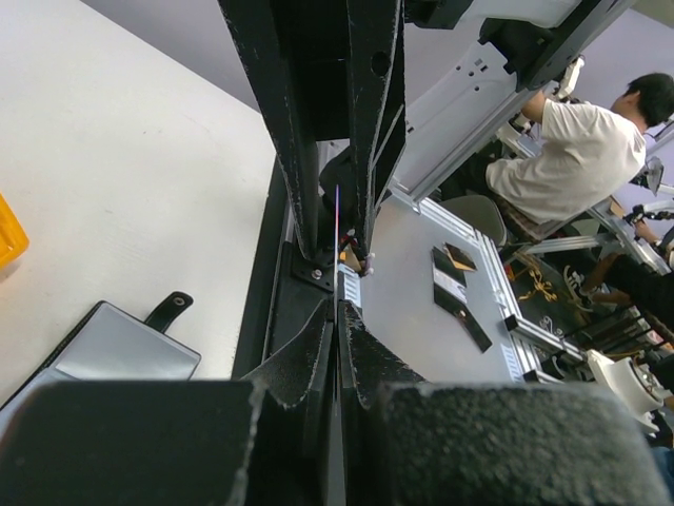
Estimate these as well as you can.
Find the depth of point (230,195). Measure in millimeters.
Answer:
Around 567 mm.
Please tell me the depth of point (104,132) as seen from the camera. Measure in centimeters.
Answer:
Around 49.4 cm.
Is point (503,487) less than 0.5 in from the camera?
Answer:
No.
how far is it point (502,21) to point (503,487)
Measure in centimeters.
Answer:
Around 55.1 cm.
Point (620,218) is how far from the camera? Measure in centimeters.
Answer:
Around 273.7 cm.
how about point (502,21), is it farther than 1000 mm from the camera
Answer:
No.
